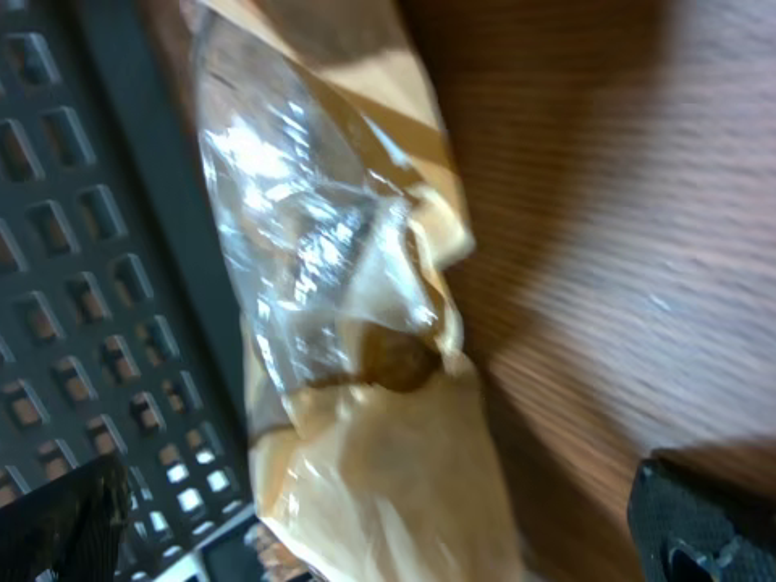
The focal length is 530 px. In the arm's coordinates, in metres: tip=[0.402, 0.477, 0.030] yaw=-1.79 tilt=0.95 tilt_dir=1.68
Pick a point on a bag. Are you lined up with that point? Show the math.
Bag: at (354, 324)
Where the gripper would land if lowered straight down: (528, 381)
Offset right in the picture ≈ -0.027 m
Offset up in the picture ≈ 0.011 m
Picture right, in the arm's axes = (cos(yaw), sin(yaw)) = (cos(-1.79), sin(-1.79)) = (-0.217, -0.976)
Picture up, in the arm's axes = (-sin(yaw), cos(yaw)) = (0.976, -0.217)
Move = offset right × picture right + offset up × picture up = -0.027 × (-0.217, -0.976) + 0.011 × (0.976, -0.217) = (0.017, 0.024) m
New position = tip + move = (0.402, 0.477) + (0.017, 0.024) = (0.419, 0.501) m
Length of the move = √(0.017² + 0.024²) = 0.029 m
Lined up (within 0.02 m)? 0.029 ≥ 0.02, so no
